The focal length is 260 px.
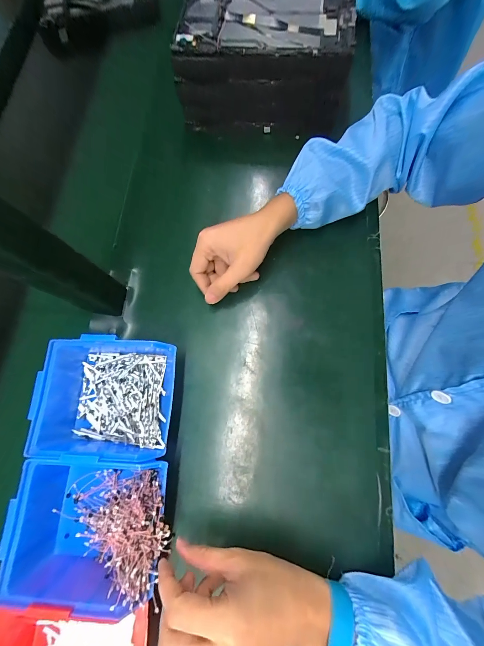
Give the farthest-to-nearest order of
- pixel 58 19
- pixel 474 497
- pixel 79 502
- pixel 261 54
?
pixel 58 19 > pixel 261 54 > pixel 79 502 > pixel 474 497

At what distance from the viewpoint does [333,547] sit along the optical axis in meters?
0.287

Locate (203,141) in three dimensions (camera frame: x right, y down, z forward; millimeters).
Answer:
(-64, -309, 452)

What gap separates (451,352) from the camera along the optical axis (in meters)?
0.290

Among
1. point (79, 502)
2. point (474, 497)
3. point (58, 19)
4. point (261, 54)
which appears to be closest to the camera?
point (474, 497)

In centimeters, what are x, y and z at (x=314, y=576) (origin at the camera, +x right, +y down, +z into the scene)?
(6.9, 24.1, 24.4)

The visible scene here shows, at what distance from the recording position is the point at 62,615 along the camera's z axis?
0.230 meters

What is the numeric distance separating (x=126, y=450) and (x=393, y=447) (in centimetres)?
37.5

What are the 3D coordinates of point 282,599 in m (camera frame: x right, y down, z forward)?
(0.034, 0.228, 0.213)

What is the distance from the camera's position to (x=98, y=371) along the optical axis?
1.129ft

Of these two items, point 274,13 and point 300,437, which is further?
point 274,13

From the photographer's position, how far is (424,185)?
32.5cm

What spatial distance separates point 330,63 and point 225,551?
0.578 m

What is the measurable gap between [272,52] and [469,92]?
0.772 feet

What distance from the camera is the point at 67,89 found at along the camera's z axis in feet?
2.057

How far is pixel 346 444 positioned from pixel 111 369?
0.994ft

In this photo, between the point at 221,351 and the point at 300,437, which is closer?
the point at 300,437

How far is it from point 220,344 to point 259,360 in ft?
0.186

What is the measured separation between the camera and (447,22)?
1.539 feet

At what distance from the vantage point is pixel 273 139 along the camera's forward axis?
0.439 meters

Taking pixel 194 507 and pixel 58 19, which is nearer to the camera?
pixel 194 507

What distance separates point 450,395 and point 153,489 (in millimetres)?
340

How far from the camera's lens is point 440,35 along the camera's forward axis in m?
0.488
